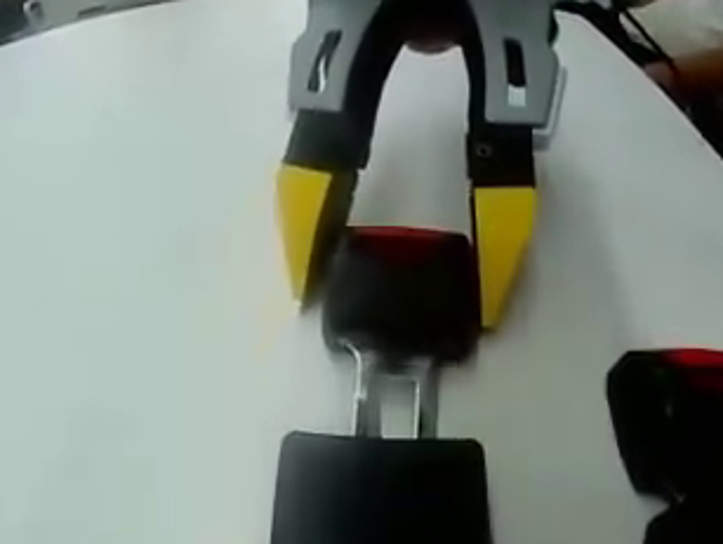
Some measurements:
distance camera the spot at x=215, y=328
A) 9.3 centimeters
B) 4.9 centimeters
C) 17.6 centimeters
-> C
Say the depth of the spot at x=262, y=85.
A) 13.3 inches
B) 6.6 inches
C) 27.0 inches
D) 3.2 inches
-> A
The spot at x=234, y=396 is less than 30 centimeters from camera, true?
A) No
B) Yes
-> B
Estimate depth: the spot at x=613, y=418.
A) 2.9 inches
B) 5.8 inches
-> B
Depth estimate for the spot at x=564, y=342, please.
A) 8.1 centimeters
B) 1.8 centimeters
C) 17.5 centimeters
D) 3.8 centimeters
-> C
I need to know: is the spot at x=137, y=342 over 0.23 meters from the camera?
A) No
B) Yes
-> A
